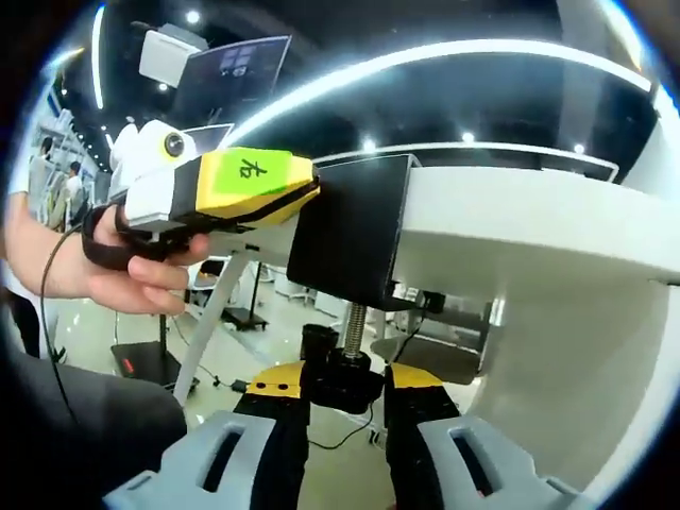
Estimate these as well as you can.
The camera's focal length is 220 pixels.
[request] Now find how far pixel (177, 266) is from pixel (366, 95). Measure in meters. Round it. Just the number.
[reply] 3.1
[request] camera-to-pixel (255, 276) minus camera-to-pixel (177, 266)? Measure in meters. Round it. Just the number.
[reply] 2.0
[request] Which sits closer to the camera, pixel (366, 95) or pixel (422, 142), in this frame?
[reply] pixel (366, 95)
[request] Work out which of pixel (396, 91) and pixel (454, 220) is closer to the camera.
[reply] pixel (454, 220)
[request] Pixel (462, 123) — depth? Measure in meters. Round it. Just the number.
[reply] 2.3
